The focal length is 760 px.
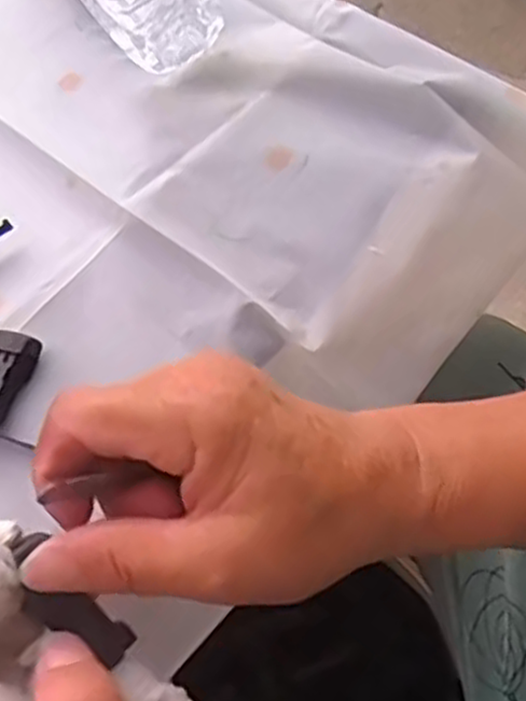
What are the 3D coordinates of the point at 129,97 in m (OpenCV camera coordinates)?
(-0.074, -0.141, 0.422)

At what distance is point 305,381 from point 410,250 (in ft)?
0.288

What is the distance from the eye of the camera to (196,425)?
216 mm

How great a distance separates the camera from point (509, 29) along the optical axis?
1.195 meters

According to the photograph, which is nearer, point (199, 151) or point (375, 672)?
point (199, 151)

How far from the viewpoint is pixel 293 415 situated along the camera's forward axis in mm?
231

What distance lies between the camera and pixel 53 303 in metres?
0.377

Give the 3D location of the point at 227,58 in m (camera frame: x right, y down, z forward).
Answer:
(-0.021, -0.172, 0.442)

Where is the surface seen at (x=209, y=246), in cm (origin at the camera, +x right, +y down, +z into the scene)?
(-2.7, -5.2, 38.0)

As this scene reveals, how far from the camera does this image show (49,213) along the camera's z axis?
0.400 m

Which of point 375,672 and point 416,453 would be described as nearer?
point 416,453

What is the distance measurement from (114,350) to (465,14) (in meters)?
1.092

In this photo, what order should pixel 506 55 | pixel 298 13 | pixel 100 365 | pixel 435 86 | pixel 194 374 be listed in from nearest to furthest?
pixel 194 374, pixel 100 365, pixel 435 86, pixel 298 13, pixel 506 55

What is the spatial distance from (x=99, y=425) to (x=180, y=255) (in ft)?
0.564

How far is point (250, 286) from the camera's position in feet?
1.210

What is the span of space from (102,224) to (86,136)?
60mm

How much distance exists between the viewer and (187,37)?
0.429 metres

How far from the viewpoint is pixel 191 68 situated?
1.452ft

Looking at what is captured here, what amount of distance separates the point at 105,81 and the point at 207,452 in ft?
0.953

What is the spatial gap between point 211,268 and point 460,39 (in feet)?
3.334

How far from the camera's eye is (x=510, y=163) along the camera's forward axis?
1.324ft

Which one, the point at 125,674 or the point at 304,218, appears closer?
the point at 125,674

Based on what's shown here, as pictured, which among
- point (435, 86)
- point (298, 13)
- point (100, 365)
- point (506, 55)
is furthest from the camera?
point (506, 55)
